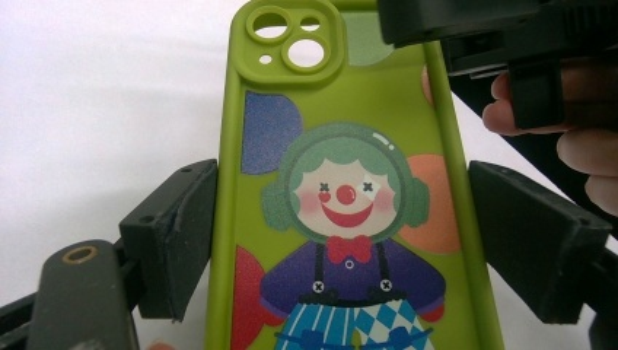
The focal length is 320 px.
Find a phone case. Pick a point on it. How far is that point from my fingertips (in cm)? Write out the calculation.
Where the fingertips would meet: pixel (337, 193), depth ≈ 11.2 cm
Phone case: pixel (349, 269), depth ≈ 7.6 cm
Forward = object depth - fingertip depth = 7.6 - 11.2 = -3.6 cm
Right of the fingertips ≈ -0.1 cm
Down from the fingertips ≈ 1.6 cm
Straight-line distance = sqrt(forward^2 + right^2 + down^2) = sqrt((-3.6)^2 + (-0.1)^2 + 1.6^2) = 3.9 cm
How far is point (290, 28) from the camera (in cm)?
9.7
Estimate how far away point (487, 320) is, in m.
0.07
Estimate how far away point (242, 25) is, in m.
0.10
